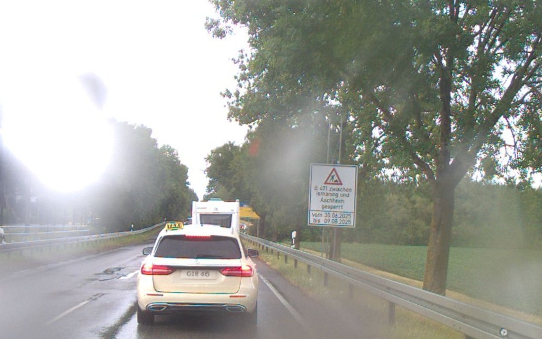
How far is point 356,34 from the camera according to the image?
18140 millimetres

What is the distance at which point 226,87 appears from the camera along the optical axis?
143 feet

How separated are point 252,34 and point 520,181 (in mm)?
11965

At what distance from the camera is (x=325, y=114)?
132ft

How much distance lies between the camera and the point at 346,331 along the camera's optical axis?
12.4m

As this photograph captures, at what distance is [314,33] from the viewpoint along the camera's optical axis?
1957 cm

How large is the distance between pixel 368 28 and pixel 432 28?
4.31 feet

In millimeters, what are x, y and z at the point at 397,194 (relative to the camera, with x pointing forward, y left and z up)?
(40116, -5877, -1093)

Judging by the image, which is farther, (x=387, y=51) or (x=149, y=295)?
(x=387, y=51)

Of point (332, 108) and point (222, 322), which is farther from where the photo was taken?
point (332, 108)

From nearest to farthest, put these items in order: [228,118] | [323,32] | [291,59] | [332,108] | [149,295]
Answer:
1. [149,295]
2. [291,59]
3. [323,32]
4. [332,108]
5. [228,118]

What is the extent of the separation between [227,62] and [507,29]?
2597cm

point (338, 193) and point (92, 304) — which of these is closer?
point (92, 304)

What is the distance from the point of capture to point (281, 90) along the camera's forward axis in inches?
863

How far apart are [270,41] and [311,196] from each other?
1784cm

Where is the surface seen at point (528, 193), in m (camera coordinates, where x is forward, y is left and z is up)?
(25.70, -7.66, -0.68)

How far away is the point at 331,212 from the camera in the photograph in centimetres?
3608

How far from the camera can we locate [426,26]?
57.1ft

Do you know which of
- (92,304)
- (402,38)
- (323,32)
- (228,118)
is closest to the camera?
(92,304)

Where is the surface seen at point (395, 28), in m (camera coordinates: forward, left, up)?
(18.50, -2.64, 2.85)

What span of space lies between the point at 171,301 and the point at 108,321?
73.6 inches

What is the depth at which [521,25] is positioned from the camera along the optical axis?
56.5 ft

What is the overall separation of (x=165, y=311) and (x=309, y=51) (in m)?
8.79
